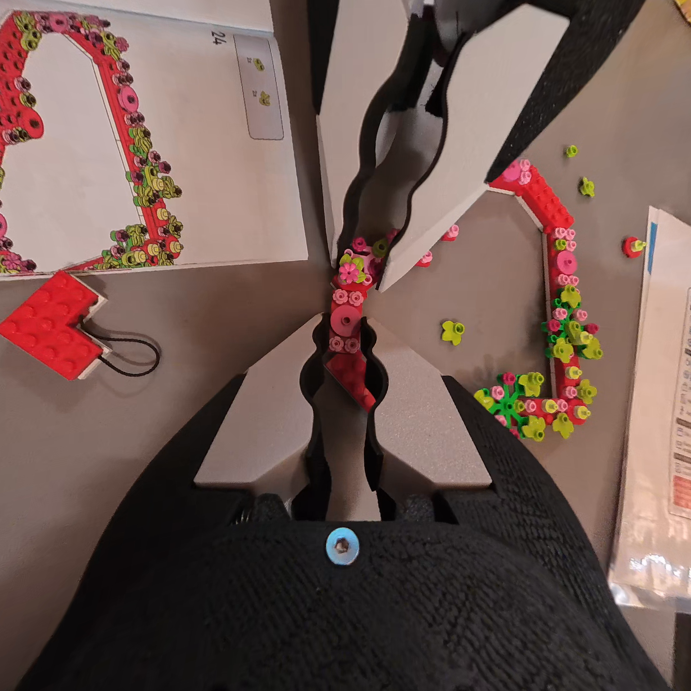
the loose lime flower located at (453,331) distance from lens: 17.4 centimeters
the point at (611,481) distance from lens: 20.3 centimeters
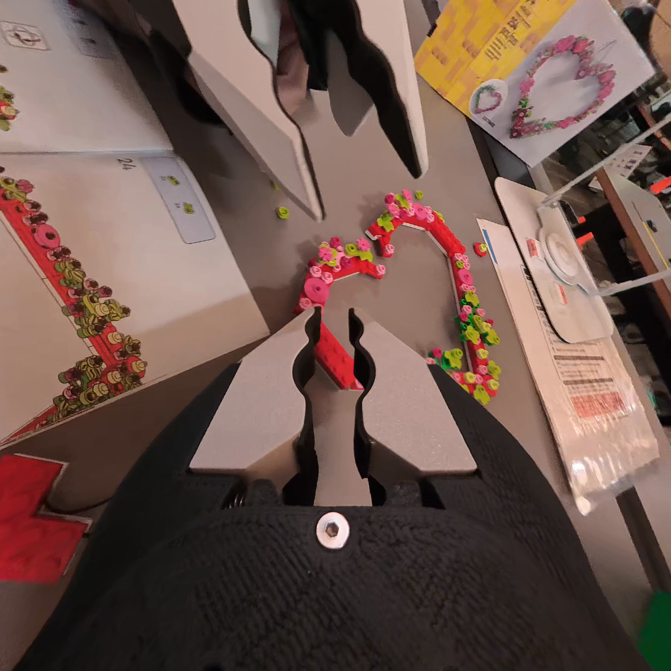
the open instruction booklet located at (109,254) distance from lens: 13.3 centimeters
the point at (396,119) distance from lens: 10.7 centimeters
